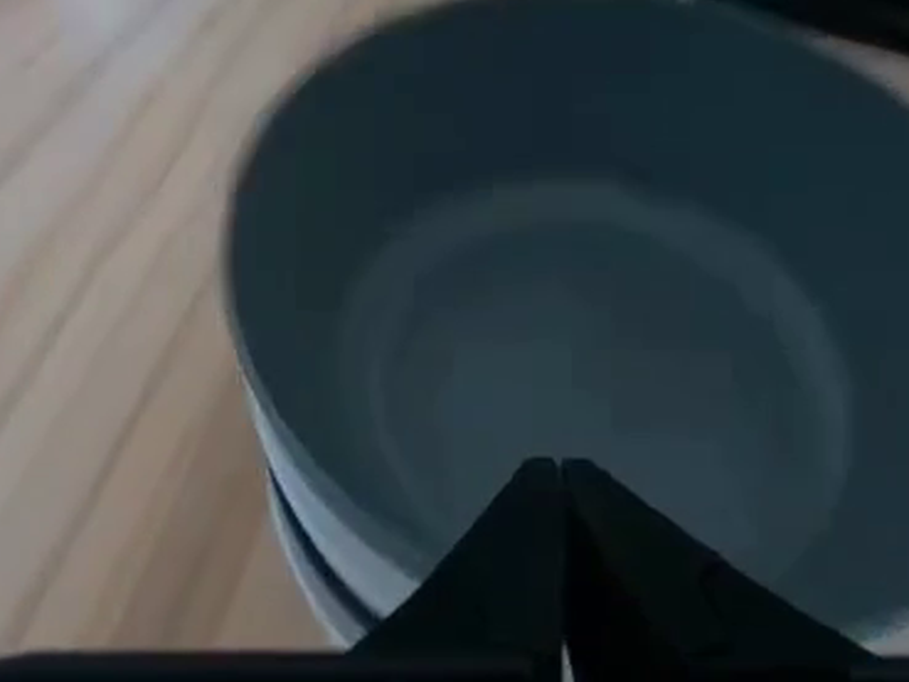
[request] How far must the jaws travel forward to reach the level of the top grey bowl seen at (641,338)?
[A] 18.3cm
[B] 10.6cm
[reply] [B]
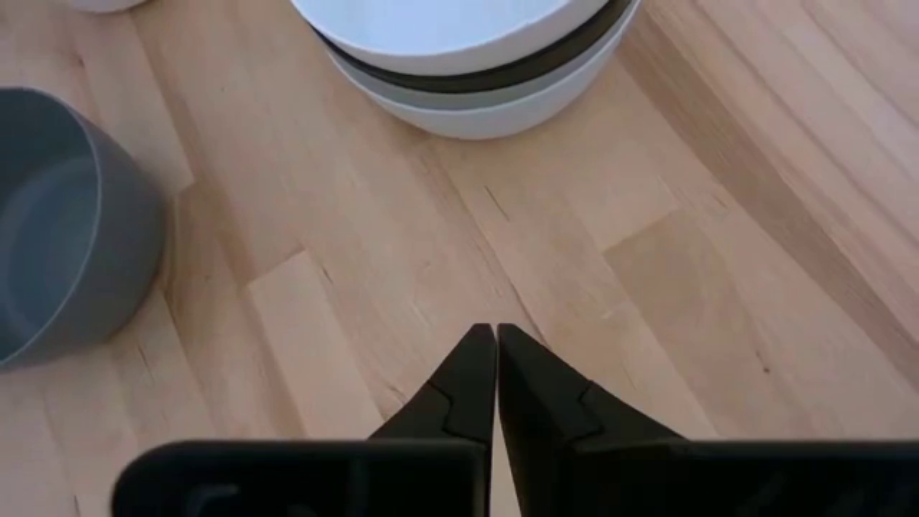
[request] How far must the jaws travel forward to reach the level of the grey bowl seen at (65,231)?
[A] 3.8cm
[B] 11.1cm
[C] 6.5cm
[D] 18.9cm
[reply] [D]
